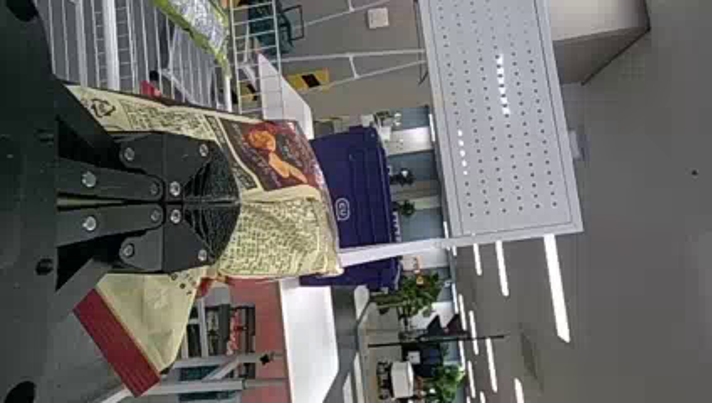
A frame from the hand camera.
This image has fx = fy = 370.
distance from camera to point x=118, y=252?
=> Roughly 5 in.
